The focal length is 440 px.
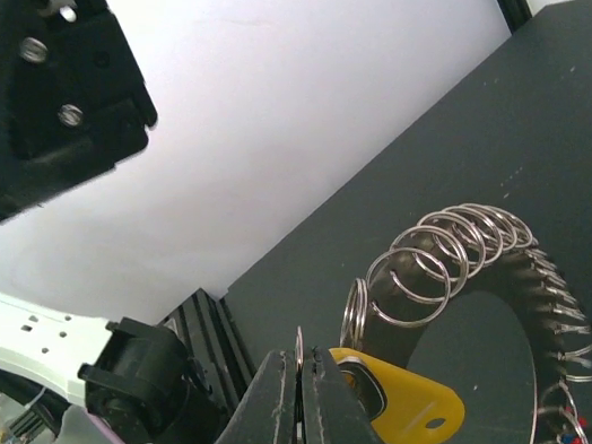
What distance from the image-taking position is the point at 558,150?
0.46m

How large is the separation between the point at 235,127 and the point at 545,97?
420 mm

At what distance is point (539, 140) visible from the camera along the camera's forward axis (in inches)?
19.13

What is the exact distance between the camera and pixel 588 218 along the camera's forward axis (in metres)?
0.37

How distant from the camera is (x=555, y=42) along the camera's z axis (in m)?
0.62

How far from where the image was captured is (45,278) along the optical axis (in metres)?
0.65

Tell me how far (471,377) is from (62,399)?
63.9 cm

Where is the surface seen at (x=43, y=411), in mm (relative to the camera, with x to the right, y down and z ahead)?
(-388, 292, 666)

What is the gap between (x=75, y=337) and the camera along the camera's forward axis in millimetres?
369

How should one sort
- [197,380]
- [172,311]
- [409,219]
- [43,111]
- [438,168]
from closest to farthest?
[43,111], [197,380], [409,219], [438,168], [172,311]

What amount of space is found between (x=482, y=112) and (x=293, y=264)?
1.084 feet

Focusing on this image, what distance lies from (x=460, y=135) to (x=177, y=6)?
426mm

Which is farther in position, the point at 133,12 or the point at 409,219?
the point at 133,12

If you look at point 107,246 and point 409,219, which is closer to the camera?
point 409,219

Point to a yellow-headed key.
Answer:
(403,403)

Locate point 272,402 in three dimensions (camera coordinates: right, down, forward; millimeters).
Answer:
(-4, 30, 72)

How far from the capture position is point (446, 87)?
2.551 feet

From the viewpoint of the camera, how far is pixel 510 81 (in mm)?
618
